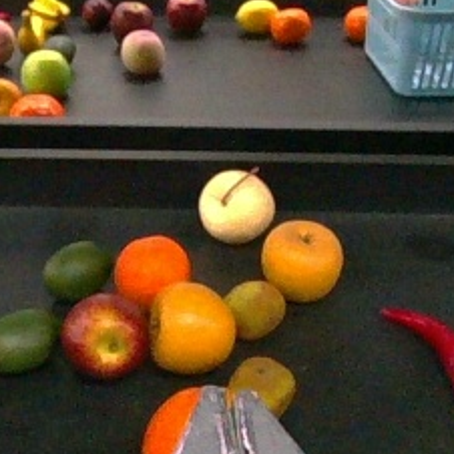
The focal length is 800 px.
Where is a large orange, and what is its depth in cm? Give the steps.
Position in the image: (189, 318)
Endpoints: (191, 282), (191, 374)
Span in the image = 374 - 282 = 92 px
Real span ≈ 8.5 cm
Depth = focal length * real span / span in the image = 800 * 8.5 / 92 = 73.9 cm
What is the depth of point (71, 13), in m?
1.729
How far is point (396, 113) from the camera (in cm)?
124.9
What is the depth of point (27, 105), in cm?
118.0
